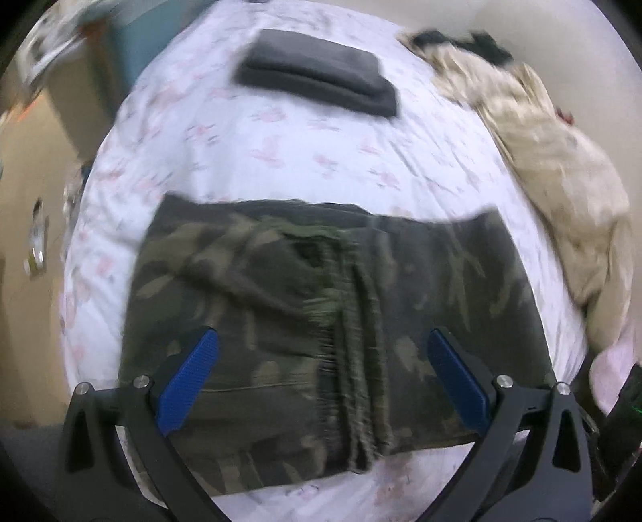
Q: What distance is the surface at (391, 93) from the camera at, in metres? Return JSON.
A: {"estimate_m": 0.406}
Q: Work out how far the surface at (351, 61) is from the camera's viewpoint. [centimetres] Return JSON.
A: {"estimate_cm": 38.8}
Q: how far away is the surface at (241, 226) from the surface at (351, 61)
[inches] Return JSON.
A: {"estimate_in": 17.1}
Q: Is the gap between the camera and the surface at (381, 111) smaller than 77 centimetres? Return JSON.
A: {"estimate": true}
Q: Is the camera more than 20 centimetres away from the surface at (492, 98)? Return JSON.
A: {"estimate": true}
